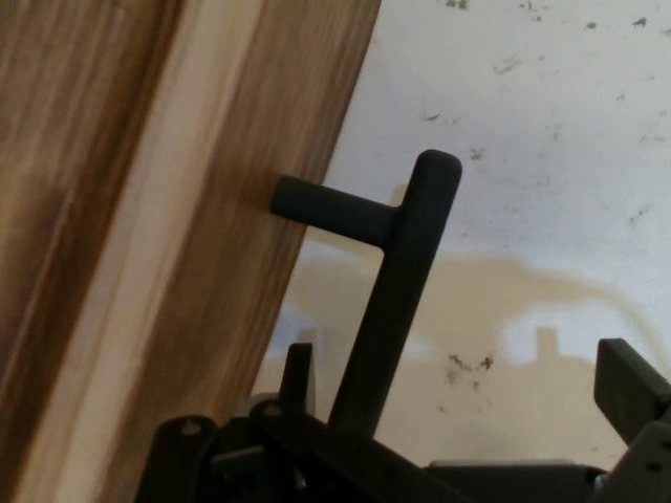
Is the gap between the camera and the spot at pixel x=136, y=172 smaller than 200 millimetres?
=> Yes
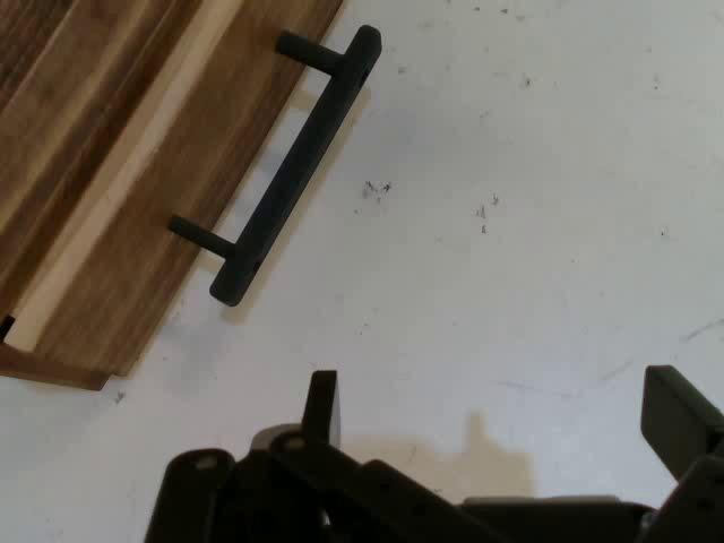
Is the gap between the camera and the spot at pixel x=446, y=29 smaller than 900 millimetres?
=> Yes
